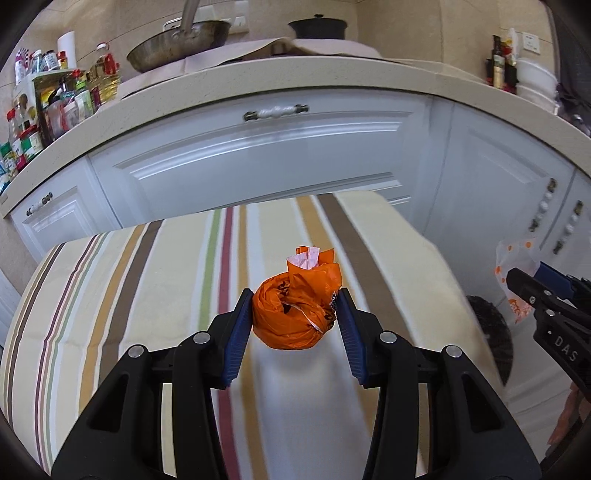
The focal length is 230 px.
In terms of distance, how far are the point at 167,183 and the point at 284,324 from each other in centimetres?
42.3

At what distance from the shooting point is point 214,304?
0.214m

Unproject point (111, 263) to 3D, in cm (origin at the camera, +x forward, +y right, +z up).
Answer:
(26.7, -28.8, -3.8)

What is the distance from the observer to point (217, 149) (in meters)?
0.391

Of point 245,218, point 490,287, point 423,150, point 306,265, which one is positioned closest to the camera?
point 306,265

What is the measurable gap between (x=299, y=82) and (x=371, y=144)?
230mm

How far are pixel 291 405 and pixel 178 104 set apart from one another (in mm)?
431

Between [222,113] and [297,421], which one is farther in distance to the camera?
[222,113]

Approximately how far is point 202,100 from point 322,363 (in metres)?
0.404

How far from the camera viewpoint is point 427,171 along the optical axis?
56.4cm

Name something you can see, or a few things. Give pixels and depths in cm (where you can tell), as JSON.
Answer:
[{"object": "beige counter", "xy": [295, 77], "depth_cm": 32.6}, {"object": "striped tablecloth", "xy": [147, 294], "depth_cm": 22.4}, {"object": "crumpled orange plastic bag", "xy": [294, 314], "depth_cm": 9.6}, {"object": "bin", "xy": [491, 332]}]

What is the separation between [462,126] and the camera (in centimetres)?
39.1

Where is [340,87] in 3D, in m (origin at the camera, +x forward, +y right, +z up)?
(0.371, 0.086, 0.297)

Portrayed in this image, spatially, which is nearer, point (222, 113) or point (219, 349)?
point (219, 349)

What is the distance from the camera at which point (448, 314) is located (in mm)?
178

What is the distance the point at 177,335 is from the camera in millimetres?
185

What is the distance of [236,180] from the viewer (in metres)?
0.442

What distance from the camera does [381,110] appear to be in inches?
16.82
